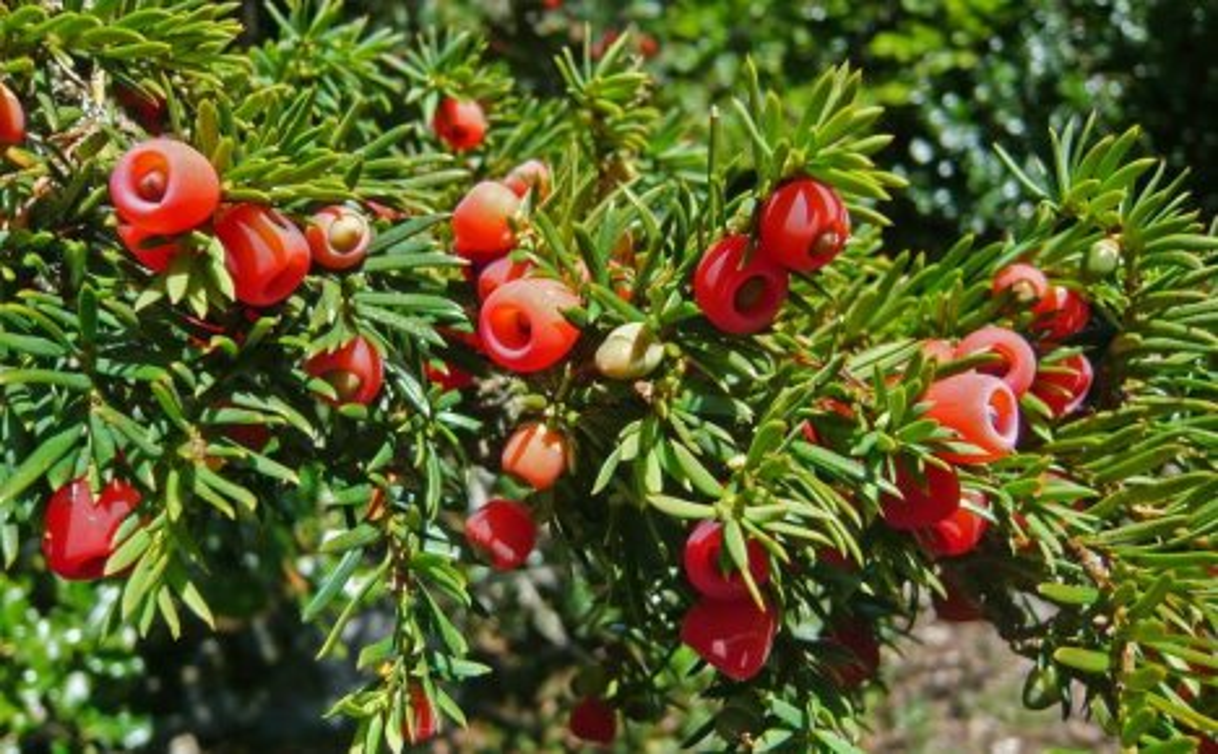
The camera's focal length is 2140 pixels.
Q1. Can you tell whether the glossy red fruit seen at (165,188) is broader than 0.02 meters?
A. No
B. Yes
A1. A.

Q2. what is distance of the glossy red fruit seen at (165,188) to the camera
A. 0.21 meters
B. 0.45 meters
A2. A.

